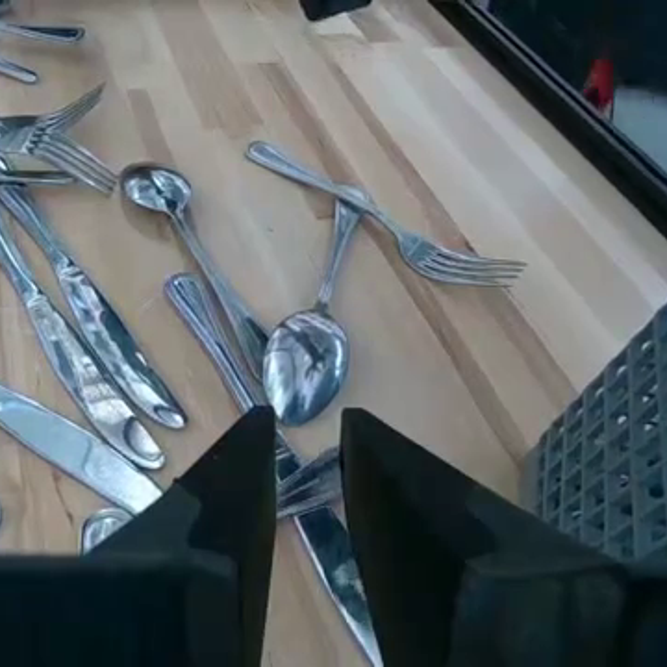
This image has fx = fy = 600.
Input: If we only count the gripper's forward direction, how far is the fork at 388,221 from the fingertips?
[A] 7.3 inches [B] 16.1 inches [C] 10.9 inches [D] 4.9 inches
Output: C
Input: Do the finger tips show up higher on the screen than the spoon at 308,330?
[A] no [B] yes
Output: A
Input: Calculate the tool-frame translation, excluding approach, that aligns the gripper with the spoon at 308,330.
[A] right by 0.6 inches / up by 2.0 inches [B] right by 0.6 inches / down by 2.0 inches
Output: B
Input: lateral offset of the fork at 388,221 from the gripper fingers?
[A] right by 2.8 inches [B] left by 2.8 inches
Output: A
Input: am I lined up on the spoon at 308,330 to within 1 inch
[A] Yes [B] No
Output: B
